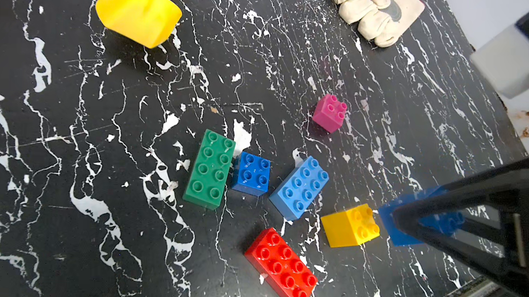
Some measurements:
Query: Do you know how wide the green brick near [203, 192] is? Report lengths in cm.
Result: Around 3.1 centimeters, I'd say.
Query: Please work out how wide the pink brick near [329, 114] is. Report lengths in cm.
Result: Close to 3.7 centimeters.
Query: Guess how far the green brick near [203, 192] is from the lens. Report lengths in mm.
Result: Depth: 210 millimeters.
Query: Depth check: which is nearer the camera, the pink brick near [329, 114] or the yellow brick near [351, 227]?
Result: The yellow brick is in front.
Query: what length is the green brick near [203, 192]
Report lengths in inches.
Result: Estimated 2.6 inches.
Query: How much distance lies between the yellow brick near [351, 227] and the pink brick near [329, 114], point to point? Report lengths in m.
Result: 0.131 meters
